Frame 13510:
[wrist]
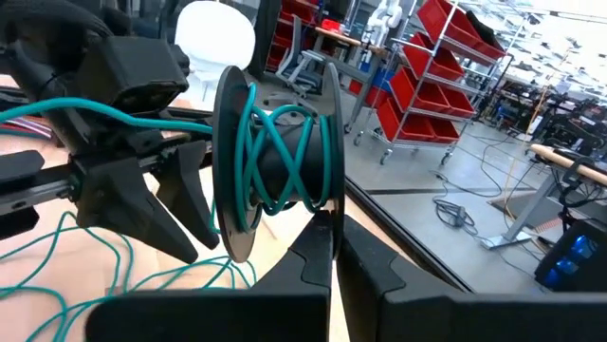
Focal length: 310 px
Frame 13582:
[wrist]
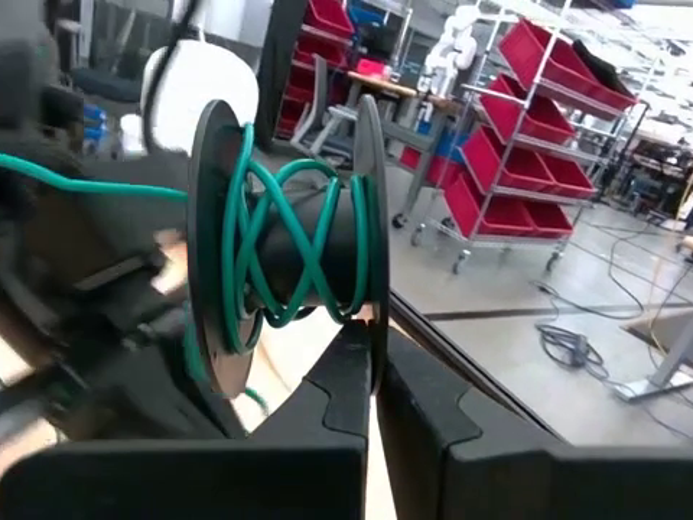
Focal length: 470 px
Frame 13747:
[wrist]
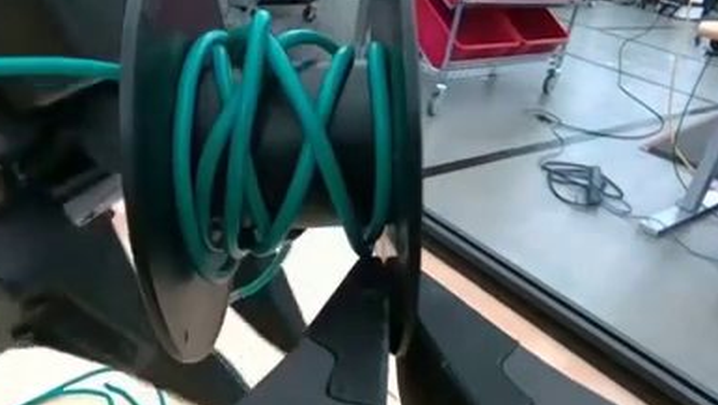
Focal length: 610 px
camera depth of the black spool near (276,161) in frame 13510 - 0.11 m
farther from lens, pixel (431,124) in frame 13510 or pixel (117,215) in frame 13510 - pixel (431,124) in frame 13510
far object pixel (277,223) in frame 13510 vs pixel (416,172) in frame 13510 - pixel (416,172) in frame 13510
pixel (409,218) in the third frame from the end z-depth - 2.24 m
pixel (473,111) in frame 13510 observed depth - 3.40 m
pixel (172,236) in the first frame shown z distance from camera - 0.20 m
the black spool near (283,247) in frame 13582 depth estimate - 0.11 m
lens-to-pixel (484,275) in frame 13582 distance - 3.24 m
